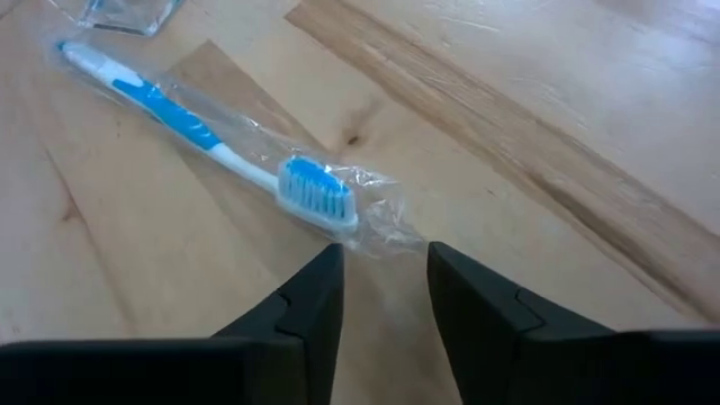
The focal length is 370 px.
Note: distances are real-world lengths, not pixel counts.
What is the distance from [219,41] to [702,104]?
187mm

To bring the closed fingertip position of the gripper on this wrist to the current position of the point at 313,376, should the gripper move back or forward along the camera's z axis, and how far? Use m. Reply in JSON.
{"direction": "back", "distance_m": 0.046}

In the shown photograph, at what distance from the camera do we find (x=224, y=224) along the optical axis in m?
0.133

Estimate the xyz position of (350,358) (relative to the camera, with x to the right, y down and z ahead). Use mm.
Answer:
(-2, 47, 109)

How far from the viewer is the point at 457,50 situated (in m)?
0.142

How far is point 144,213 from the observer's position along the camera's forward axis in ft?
0.464

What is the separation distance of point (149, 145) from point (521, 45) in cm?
15.5

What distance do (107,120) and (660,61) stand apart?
0.221 metres

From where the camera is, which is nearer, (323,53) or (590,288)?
(590,288)

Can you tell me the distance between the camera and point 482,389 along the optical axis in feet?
0.241

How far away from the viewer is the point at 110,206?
14.5cm

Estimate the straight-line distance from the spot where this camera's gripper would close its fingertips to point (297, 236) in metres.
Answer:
0.036

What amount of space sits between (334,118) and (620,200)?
99 mm

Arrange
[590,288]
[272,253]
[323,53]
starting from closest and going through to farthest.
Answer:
[590,288] → [272,253] → [323,53]

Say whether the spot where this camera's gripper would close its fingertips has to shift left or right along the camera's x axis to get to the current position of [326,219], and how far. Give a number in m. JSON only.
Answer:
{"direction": "left", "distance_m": 0.021}

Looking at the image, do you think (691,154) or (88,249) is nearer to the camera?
(691,154)

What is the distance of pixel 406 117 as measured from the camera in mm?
135

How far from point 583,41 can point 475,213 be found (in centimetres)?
7.9

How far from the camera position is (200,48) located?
0.554 feet

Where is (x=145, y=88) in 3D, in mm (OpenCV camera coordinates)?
(-93, -49, 158)

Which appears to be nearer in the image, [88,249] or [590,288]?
[590,288]

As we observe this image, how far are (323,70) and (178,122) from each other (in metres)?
0.063

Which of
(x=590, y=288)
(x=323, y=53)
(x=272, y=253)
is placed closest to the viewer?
(x=590, y=288)

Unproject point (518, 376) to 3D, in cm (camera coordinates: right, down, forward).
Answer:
(2.6, 2.9, 6.0)

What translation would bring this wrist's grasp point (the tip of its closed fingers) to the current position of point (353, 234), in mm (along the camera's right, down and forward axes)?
(-12, -7, 13)

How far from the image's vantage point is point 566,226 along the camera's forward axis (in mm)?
111

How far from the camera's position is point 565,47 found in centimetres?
13.3
